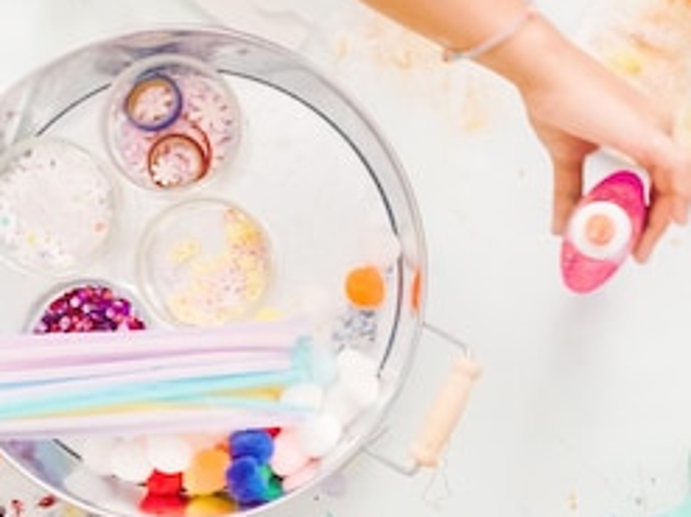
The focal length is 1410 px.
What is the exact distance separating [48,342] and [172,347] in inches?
3.3

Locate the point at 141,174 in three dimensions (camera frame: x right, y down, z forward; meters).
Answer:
(-0.16, -0.06, 1.09)

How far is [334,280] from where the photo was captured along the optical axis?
108cm

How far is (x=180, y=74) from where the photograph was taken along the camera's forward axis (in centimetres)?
109

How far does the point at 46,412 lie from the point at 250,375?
0.14m

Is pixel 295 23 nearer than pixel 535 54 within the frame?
No

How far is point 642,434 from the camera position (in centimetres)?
110

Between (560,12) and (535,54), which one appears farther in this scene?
(560,12)

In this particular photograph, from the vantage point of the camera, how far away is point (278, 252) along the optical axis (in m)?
1.09

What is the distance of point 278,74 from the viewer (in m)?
1.08

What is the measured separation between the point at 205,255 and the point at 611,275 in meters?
0.31

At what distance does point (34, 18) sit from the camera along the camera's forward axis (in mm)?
1141

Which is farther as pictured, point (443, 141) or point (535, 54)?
point (443, 141)

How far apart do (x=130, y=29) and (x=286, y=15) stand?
0.12 m

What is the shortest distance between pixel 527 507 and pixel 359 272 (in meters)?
0.23

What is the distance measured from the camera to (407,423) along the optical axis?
1.10m

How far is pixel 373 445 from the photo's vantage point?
110 cm

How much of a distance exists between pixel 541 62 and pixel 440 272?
0.23m

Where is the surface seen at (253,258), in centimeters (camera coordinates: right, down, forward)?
(-7, 0, 109)

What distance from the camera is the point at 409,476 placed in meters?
1.10

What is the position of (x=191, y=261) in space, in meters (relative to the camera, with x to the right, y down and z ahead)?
(-0.12, 0.00, 1.09)
